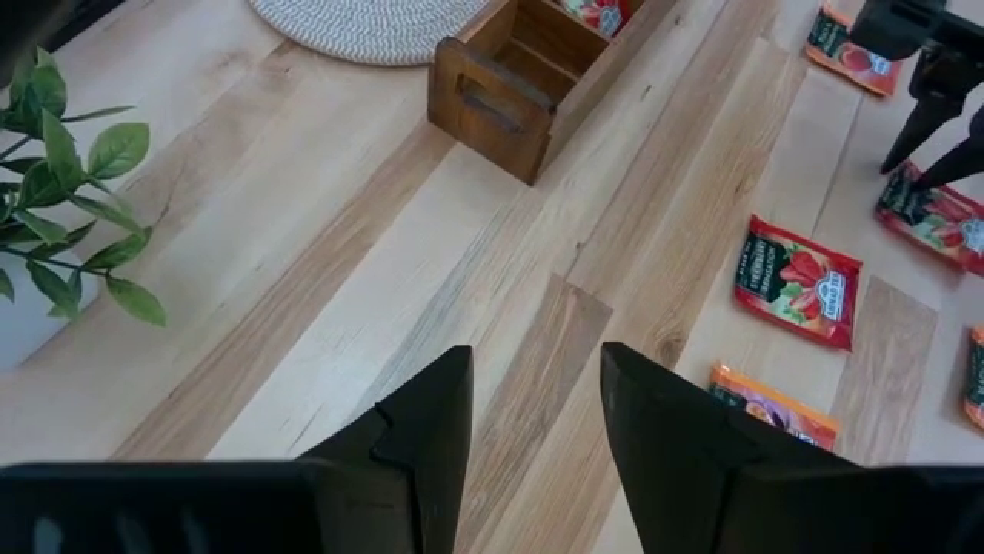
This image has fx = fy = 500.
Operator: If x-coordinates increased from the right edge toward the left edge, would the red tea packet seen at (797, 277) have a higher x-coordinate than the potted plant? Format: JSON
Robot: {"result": "no"}
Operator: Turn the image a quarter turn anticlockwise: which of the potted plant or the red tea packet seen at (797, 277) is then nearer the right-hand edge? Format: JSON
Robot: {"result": "the red tea packet"}
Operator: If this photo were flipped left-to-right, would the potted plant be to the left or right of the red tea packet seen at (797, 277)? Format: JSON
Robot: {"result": "right"}
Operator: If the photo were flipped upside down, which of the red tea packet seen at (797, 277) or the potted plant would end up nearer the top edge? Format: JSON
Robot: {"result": "the red tea packet"}
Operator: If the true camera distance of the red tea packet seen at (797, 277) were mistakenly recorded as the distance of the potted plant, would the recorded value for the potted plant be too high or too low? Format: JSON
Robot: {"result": "too high"}
